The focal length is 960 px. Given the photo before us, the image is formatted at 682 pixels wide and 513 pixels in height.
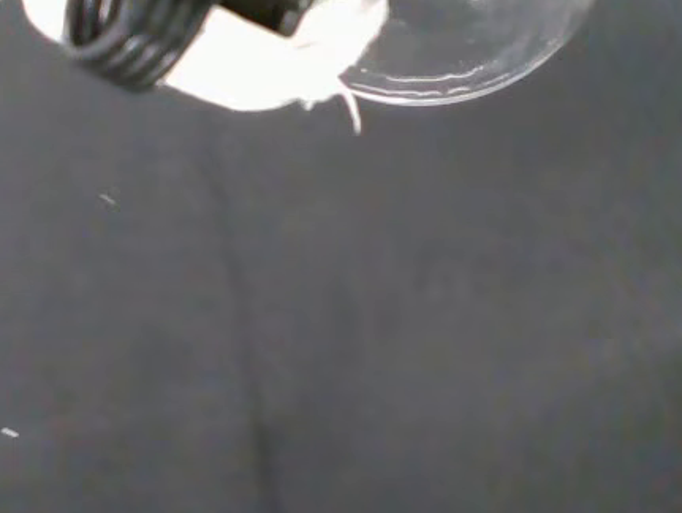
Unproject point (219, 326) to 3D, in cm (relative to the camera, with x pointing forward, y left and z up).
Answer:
(23.8, 3.0, -1.7)

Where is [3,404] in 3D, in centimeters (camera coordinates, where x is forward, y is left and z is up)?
(23.0, 8.1, -3.5)

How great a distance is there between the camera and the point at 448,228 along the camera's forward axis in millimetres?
250

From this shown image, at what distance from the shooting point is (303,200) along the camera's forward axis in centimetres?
25.6

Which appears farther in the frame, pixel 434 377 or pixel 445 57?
pixel 445 57

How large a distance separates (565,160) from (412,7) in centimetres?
6.9

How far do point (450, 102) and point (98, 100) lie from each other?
101 mm

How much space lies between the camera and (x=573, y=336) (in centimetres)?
23.3

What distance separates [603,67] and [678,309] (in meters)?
0.08

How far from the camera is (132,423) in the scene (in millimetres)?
226

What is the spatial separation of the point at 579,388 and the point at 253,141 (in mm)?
108

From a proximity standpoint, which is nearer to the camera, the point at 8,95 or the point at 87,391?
the point at 87,391

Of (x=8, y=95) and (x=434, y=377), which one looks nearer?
(x=434, y=377)

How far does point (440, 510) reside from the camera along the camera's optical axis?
8.42 inches

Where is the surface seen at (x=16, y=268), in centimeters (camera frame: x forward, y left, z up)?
(24.9, 8.5, -0.3)

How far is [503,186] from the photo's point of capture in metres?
0.26

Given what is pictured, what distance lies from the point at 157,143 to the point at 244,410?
0.278 ft

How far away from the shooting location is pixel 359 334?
0.773 ft

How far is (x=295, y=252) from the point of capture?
0.25m

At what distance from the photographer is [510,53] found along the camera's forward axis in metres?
0.28

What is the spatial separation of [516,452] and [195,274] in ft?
0.29
